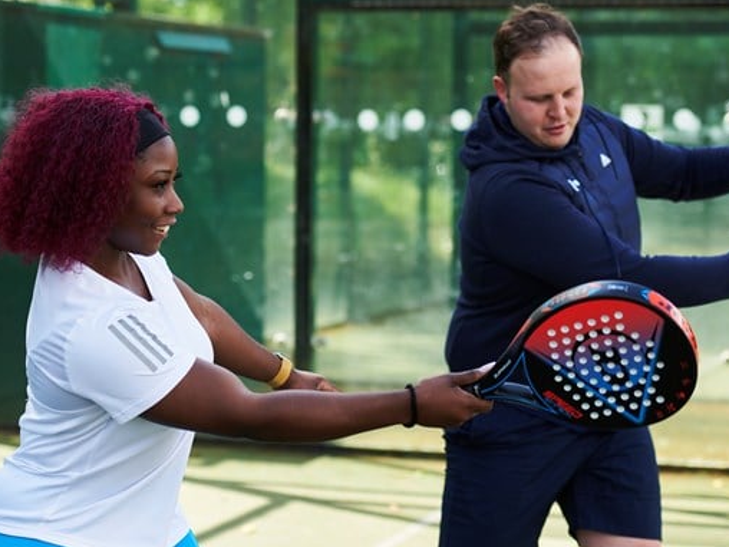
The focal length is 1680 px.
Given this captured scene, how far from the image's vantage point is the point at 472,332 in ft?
13.7

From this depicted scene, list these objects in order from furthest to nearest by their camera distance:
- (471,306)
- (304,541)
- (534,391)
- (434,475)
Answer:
(434,475)
(304,541)
(471,306)
(534,391)

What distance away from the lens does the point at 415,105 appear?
888 cm

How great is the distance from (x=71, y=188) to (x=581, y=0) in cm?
570

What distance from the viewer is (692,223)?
8487 millimetres

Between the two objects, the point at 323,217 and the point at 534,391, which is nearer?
the point at 534,391

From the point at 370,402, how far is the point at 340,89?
6027mm

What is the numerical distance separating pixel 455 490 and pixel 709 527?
3341 mm

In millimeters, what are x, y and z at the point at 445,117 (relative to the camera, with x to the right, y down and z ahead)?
(425, -821, 8829)

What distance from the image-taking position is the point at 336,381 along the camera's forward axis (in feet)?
29.5

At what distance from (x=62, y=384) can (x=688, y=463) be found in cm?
590

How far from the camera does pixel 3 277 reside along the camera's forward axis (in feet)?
30.7

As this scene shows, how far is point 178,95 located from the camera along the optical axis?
30.0ft

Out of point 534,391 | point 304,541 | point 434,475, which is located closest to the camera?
point 534,391

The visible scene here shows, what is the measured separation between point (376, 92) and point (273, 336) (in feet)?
4.67

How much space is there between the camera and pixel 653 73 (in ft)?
28.2

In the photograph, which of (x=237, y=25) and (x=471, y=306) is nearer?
(x=471, y=306)

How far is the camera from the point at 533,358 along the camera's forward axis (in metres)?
3.09

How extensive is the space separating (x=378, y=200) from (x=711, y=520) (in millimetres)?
2592

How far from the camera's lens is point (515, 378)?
10.1 ft

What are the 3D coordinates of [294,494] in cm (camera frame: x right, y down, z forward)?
(-32, 103, 778)

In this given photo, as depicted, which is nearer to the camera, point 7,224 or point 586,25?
point 7,224

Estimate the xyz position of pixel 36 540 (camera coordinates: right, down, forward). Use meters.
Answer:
(-0.61, 0.50, 3.10)
